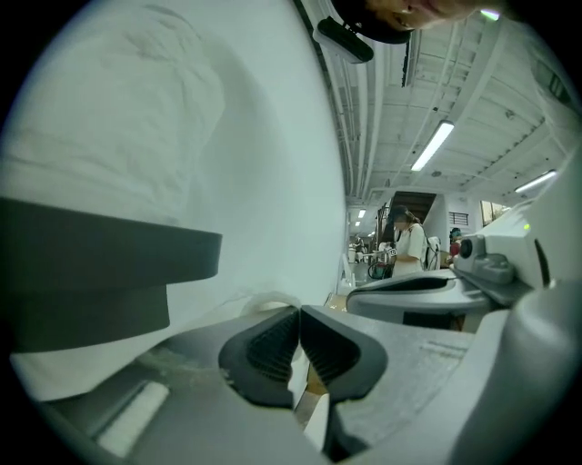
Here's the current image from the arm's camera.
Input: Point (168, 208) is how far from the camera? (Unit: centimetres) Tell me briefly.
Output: Close to 9.8cm.
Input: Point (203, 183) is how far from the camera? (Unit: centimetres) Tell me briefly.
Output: Close to 12.8cm.
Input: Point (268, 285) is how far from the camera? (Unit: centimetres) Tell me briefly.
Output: Close to 26.0cm.
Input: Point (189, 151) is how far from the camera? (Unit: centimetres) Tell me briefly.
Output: Close to 10.6cm.
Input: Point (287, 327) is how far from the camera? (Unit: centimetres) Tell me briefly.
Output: Close to 8.5cm.
